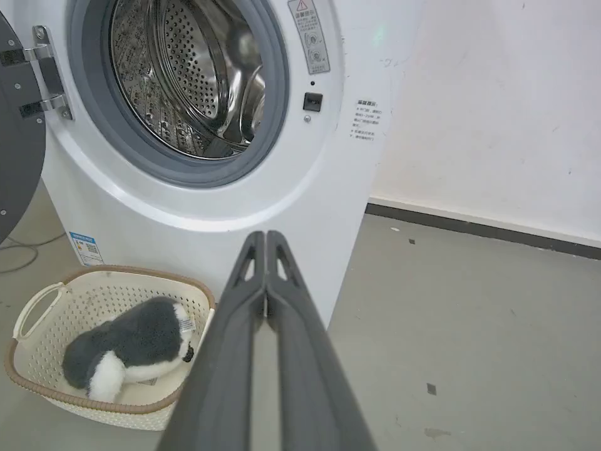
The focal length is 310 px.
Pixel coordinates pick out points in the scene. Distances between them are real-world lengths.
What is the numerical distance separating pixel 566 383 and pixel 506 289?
0.821ft

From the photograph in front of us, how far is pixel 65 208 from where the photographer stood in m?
0.57

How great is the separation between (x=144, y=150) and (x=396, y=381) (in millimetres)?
641

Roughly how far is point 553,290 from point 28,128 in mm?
1220

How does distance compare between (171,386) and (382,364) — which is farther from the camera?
(382,364)

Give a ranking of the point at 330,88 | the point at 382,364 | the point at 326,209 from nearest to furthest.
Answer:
the point at 330,88 < the point at 326,209 < the point at 382,364

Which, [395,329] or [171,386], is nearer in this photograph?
[171,386]

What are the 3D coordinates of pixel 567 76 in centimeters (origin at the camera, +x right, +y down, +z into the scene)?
(59.9, -33.6, 73.2)

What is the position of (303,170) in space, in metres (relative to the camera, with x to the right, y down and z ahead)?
(0.005, -0.080, 0.450)

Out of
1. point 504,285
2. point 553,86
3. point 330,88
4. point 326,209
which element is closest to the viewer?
point 330,88

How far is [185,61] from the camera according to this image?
69.2cm

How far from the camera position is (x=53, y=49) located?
0.40 m

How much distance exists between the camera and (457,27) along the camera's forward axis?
2.330 ft

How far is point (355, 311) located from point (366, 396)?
0.19 meters

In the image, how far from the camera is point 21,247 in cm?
75.3

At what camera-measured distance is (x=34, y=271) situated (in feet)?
2.28

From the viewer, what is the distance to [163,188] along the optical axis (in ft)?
1.70

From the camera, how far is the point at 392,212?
1015 mm

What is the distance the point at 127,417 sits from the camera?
39.5cm

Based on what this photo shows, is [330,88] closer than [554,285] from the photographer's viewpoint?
Yes

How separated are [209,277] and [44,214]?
705 millimetres

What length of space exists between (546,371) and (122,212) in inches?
36.17

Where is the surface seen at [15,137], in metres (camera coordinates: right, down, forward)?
(-0.422, -0.132, 0.395)
